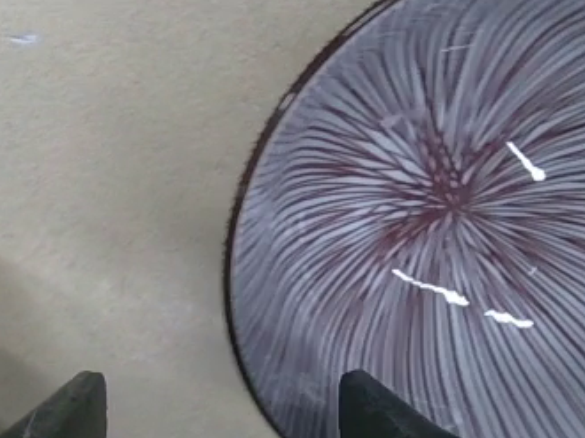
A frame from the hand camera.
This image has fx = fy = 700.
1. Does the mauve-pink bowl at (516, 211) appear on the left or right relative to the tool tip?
right
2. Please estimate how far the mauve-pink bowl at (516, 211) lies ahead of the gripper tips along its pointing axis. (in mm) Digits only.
40
